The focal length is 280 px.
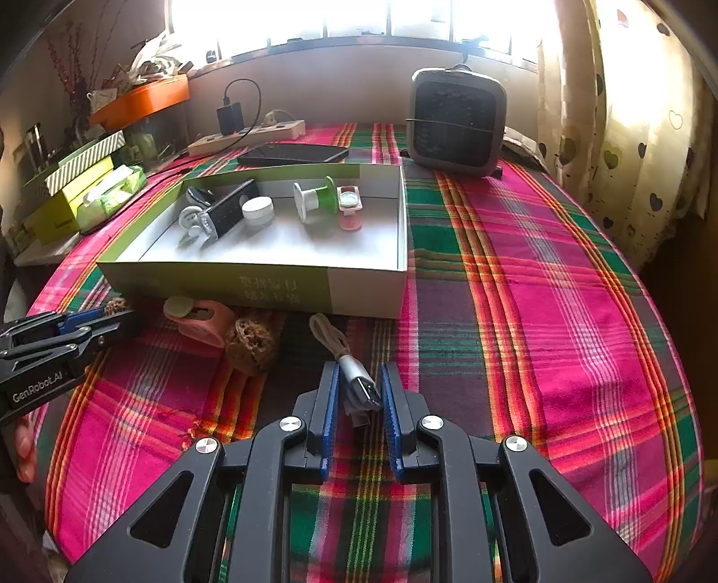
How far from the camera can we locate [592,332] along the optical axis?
0.138 meters

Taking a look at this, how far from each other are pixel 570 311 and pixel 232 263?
217 mm

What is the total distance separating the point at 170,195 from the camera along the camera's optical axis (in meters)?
0.230

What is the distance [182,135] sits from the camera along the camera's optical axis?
52.0 centimetres

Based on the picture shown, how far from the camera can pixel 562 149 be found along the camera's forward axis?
1.017 feet

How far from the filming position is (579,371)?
12.1 cm

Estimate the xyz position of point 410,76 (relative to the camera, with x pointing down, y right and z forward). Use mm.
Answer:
(-481, 115, 440)

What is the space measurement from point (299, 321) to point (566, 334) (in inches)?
6.62

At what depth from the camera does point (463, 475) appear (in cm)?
5.4

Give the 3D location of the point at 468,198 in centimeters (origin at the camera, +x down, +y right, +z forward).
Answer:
(-10.6, 11.5, 25.6)

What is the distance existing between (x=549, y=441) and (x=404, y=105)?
2.070 feet

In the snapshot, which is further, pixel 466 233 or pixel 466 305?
pixel 466 233

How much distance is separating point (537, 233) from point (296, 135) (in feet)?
1.427

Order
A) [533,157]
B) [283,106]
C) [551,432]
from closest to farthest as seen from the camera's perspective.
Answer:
[551,432]
[533,157]
[283,106]

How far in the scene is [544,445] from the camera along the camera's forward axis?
0.317ft

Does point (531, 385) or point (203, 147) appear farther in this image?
point (203, 147)

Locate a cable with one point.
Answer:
(355, 381)

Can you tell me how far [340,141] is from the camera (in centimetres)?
40.7
